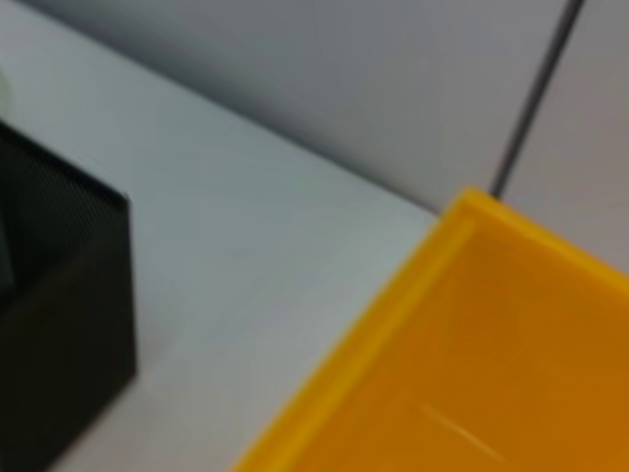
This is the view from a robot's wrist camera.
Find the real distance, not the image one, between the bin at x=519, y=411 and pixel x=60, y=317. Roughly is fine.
19 centimetres.
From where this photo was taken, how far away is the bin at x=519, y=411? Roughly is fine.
36 centimetres.
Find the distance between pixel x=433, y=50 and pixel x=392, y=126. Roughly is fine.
6 centimetres.
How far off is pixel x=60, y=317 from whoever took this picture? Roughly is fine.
28 centimetres.
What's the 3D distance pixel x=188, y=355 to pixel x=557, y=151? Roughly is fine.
20 centimetres.
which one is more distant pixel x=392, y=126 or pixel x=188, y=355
Pixel x=392, y=126.
